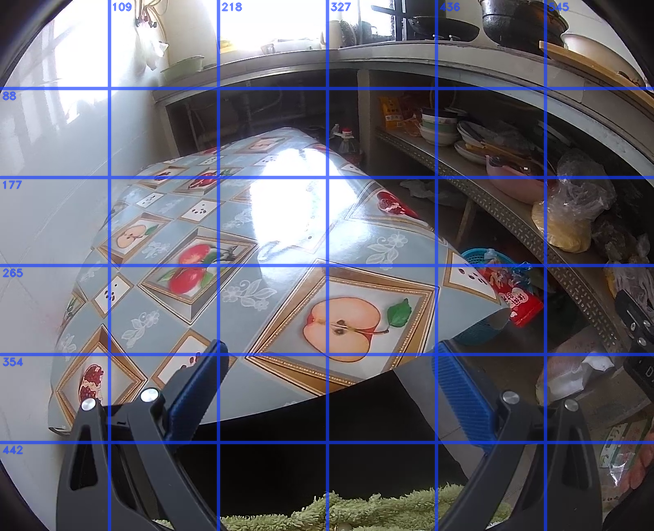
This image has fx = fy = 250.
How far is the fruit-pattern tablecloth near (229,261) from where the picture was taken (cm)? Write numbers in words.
Twenty-eight centimetres.
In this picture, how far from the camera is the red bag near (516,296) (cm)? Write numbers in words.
Fifty-one centimetres.
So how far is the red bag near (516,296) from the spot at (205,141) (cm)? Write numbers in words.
One hundred eighty-four centimetres.
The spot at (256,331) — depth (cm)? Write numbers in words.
Twenty-two centimetres.
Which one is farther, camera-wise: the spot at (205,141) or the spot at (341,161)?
The spot at (205,141).
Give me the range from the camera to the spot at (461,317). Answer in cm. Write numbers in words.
Twenty centimetres.
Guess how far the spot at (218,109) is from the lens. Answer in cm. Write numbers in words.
One hundred twenty-seven centimetres.
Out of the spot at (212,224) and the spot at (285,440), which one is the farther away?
The spot at (212,224).
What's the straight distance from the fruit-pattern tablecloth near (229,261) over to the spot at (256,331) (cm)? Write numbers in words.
Eleven centimetres.
